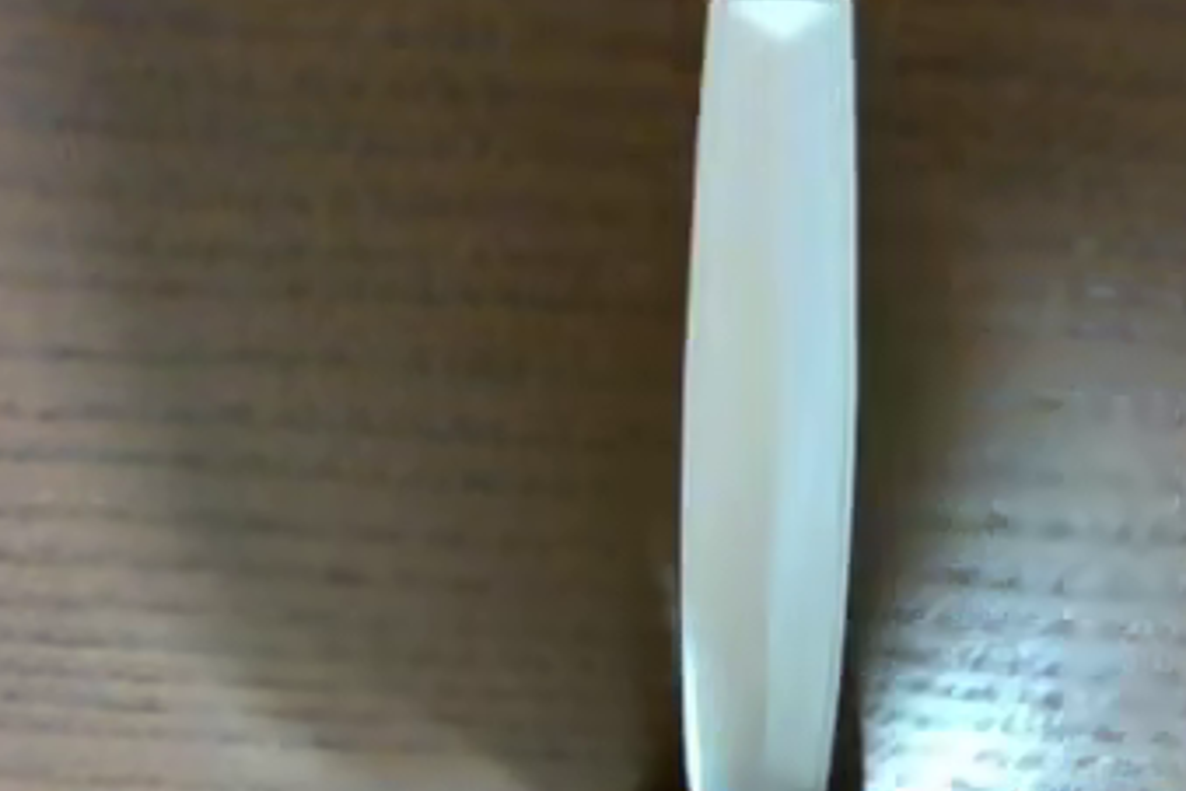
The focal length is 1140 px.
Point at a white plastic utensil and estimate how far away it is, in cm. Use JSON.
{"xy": [771, 243], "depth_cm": 7.0}
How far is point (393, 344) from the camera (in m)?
0.075
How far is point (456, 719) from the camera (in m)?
0.090
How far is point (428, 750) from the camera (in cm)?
9.1
